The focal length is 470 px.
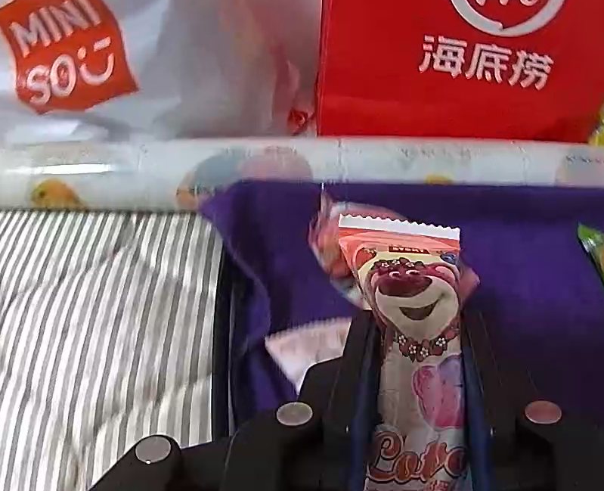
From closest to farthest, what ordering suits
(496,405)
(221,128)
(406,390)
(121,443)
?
(496,405) → (406,390) → (121,443) → (221,128)

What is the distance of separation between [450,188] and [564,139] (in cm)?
13.2

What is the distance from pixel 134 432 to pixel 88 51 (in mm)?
206

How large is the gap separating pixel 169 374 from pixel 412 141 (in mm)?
197

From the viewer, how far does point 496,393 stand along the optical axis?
0.259 feet

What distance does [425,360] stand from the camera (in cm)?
10.7

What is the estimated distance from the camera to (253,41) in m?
0.288

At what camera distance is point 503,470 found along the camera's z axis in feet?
0.213

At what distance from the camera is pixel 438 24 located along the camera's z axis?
26.5 cm

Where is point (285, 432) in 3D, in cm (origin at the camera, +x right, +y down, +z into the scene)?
(-0.4, 3.2, 7.6)

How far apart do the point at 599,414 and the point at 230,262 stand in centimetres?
20.4

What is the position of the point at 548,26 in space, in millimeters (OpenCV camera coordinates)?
(158, -147, 252)

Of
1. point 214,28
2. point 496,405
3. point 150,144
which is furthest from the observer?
point 150,144

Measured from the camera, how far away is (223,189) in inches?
10.53

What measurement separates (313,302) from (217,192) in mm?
80

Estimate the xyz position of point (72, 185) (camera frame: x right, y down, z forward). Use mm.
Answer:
(-148, -33, 268)

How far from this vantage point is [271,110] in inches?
12.84

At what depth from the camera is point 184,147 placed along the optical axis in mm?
272

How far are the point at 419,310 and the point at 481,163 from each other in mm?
193

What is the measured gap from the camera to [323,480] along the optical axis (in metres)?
0.070

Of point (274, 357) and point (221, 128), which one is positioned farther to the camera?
point (221, 128)

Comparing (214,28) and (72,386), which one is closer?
(72,386)

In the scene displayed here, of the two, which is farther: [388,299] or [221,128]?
[221,128]
